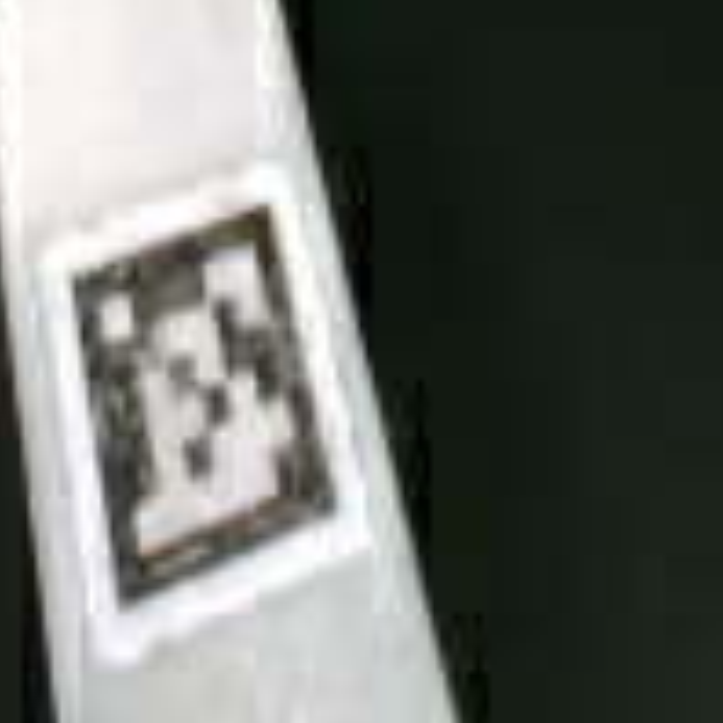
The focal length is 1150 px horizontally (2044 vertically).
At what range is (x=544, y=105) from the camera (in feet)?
0.519

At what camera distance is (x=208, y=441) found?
0.100 metres

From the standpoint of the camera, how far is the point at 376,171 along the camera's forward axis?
5.93 inches

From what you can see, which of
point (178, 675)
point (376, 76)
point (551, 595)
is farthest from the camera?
point (376, 76)

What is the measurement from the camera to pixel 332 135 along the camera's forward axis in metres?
0.152

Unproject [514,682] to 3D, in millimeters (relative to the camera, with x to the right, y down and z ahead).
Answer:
(17, 20, 132)

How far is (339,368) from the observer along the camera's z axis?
0.104 m

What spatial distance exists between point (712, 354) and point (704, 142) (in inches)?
0.77

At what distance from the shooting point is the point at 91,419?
0.328ft

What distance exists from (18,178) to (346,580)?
0.038 m

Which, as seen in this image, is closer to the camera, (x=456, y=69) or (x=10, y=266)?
(x=10, y=266)

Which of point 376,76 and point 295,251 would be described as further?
point 376,76

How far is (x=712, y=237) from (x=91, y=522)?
0.301ft

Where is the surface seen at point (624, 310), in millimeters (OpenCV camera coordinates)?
(33, -4, 150)

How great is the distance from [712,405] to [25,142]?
0.282ft

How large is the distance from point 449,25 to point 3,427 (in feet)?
0.224

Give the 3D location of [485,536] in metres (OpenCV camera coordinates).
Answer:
(0.014, 0.011, 0.137)

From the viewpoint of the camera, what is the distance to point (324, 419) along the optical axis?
10.2 cm

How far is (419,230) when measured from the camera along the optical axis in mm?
149

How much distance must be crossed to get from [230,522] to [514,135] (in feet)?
0.231

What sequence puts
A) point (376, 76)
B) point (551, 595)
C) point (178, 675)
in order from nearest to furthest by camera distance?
point (178, 675), point (551, 595), point (376, 76)

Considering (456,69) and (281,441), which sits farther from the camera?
(456,69)

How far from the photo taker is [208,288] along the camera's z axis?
105 millimetres
